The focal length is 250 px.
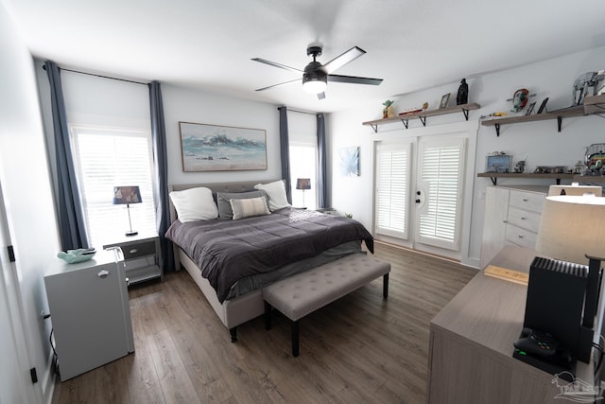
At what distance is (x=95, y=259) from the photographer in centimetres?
196

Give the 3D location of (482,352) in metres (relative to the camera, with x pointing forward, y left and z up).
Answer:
(0.96, -0.70, -0.58)

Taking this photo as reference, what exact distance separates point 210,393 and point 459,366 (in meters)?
1.56

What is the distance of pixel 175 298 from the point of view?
2.86m

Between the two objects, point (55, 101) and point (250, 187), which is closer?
point (55, 101)

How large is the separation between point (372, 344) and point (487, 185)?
266cm

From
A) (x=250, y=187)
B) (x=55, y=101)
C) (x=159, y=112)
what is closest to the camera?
(x=55, y=101)

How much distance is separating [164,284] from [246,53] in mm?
2949

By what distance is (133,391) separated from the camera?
1.69m

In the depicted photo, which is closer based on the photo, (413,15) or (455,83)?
(413,15)

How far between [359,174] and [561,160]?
281cm

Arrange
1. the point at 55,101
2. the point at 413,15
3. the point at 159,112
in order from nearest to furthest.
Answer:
the point at 413,15, the point at 55,101, the point at 159,112

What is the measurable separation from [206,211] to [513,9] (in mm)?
3714

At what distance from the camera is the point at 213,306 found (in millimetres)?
2438

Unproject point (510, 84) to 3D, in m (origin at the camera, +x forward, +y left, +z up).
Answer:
(3.06, -2.58, 1.45)

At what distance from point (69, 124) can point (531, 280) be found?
4.25m

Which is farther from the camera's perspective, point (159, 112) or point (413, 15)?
point (159, 112)

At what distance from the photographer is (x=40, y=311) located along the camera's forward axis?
1.76 metres

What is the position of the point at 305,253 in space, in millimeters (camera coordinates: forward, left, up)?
(2498, -33, -516)

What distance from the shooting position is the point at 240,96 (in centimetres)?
405

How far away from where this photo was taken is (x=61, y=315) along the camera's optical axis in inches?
68.2

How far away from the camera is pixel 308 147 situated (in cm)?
536

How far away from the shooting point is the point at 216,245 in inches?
92.0
